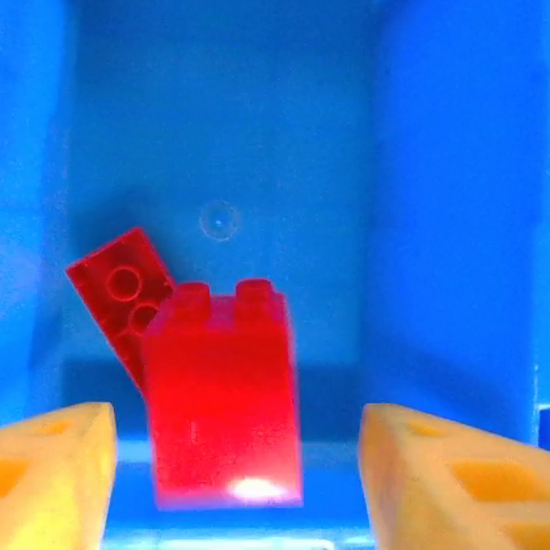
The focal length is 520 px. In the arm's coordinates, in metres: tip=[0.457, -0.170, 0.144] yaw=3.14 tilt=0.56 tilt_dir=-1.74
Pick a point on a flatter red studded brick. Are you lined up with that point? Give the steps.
Flatter red studded brick: pixel (119, 290)
Going straight down, the gripper lands at: (225, 367)
Error right in the image ≈ -0.033 m
Error up in the image ≈ 0.013 m
Image right, in the arm's axes = (cos(yaw), sin(yaw)) = (cos(3.14), sin(3.14)) = (-1.000, 0.002)
Image up, in the arm's axes = (-sin(yaw), cos(yaw)) = (-0.002, -1.000)
Move = error right × image right + error up × image up = -0.033 × (-1.000, 0.002) + 0.013 × (-0.002, -1.000) = (0.033, -0.013) m
Goal = tip + move = (0.457, -0.170) + (0.033, -0.013) = (0.490, -0.183) m
Length of the move = √(0.033² + (-0.013)²) = 0.035 m
Lined up (within 0.02 m)? 0.035 ≥ 0.02, so no
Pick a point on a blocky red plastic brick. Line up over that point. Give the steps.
Blocky red plastic brick: pixel (224, 407)
Going straight down, the gripper lands at: (225, 367)
Error right in the image ≈ 0.000 m
Error up in the image ≈ -0.009 m
Image right, in the arm's axes = (cos(yaw), sin(yaw)) = (cos(3.14), sin(3.14)) = (-1.000, 0.002)
Image up, in the arm's axes = (-sin(yaw), cos(yaw)) = (-0.002, -1.000)
Move = error right × image right + error up × image up = 0.000 × (-1.000, 0.002) + (-0.009) × (-0.002, -1.000) = (0.000, 0.009) m
Goal = tip + move = (0.457, -0.170) + (0.000, 0.009) = (0.457, -0.161) m
Length of the move = √(0.000² + 0.009²) = 0.009 m
Lined up before moving (within 0.02 m)? 0.009 < 0.02, so yes
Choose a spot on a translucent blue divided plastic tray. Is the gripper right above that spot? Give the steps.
Translucent blue divided plastic tray: pixel (440, 183)
Going straight down, the gripper lands at: (225, 367)
Error right in the image ≈ 0.070 m
Error up in the image ≈ 0.049 m
Image right, in the arm's axes = (cos(yaw), sin(yaw)) = (cos(3.14), sin(3.14)) = (-1.000, 0.002)
Image up, in the arm's axes = (-sin(yaw), cos(yaw)) = (-0.002, -1.000)
Move = error right × image right + error up × image up = 0.070 × (-1.000, 0.002) + 0.049 × (-0.002, -1.000) = (-0.070, -0.049) m
Goal = tip + move = (0.457, -0.170) + (-0.070, -0.049) = (0.387, -0.219) m
Length of the move = √((-0.070)² + (-0.049)²) = 0.085 m
Lined up (within 0.02 m)? 0.085 ≥ 0.02, so no
